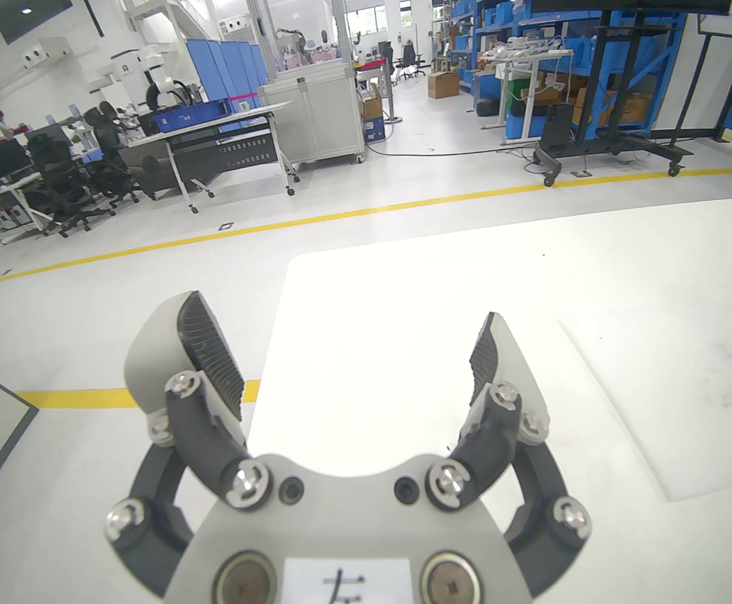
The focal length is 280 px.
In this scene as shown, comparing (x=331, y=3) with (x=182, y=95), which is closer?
(x=331, y=3)

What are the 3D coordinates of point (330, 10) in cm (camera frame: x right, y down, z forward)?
(-20.9, -254.4, 220.7)

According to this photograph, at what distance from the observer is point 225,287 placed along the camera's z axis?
5.586 feet

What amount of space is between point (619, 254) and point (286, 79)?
299.2cm

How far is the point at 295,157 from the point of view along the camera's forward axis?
112.22 inches

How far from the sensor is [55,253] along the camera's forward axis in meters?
2.63

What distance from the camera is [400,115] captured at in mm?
3985

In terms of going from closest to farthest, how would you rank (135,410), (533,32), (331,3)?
(135,410) < (331,3) < (533,32)

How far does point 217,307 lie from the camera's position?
157.6 cm

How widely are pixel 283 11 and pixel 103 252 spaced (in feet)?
8.85

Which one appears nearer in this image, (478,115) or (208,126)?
(208,126)

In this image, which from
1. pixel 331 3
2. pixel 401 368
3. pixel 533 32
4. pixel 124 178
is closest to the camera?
pixel 401 368

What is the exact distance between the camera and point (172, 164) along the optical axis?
8.205 ft

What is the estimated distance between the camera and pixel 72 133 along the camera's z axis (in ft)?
10.33

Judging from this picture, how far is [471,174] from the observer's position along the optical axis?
7.405ft

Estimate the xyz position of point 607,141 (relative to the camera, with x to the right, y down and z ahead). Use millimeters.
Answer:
(1919, -1226, 1918)

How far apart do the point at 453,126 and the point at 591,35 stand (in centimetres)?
148.5

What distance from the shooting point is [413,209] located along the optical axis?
2.00 m

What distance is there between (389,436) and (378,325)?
142 mm

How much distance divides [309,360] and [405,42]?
7663 mm

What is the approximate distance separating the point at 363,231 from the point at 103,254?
241.0cm

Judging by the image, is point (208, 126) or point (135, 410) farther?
point (208, 126)

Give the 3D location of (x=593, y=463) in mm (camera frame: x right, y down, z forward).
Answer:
(209, 140, 224)
